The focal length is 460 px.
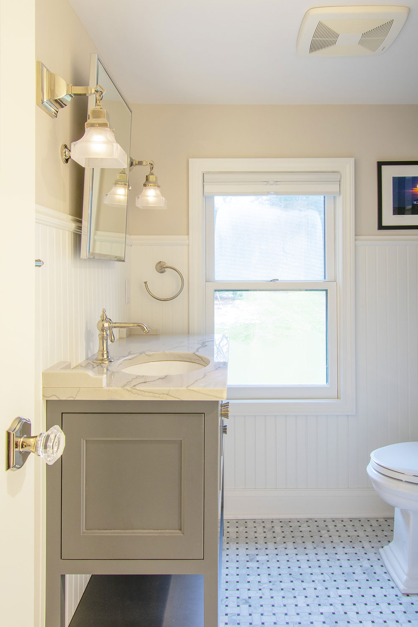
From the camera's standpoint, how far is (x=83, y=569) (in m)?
1.36

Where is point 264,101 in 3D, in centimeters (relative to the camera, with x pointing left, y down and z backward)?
(-30, -116, -251)

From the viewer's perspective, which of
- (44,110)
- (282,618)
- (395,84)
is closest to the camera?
(44,110)

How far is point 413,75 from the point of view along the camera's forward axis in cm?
223

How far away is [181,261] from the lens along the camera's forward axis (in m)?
2.59

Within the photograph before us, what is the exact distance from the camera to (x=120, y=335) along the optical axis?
2410 mm

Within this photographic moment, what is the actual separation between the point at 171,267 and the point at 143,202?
522 mm

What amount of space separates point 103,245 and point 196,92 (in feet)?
3.78

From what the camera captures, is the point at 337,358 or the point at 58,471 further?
the point at 337,358

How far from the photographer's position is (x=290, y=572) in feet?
6.64

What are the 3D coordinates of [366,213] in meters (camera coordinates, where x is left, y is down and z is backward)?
(-0.88, -0.56, -2.57)

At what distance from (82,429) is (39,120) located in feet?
2.98

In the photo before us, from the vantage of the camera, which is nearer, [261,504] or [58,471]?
[58,471]

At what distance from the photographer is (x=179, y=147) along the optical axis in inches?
101

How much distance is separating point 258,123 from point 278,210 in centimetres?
49

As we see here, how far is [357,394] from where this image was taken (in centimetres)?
259

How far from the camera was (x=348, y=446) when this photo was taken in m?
2.59

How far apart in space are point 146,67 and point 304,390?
185cm

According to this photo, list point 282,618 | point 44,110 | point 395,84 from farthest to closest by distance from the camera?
point 395,84 > point 282,618 > point 44,110

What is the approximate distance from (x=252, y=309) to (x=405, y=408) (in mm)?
1025

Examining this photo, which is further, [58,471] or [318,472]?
[318,472]

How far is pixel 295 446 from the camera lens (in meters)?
2.58

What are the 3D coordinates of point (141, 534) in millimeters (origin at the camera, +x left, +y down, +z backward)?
(198, 645, -1345)
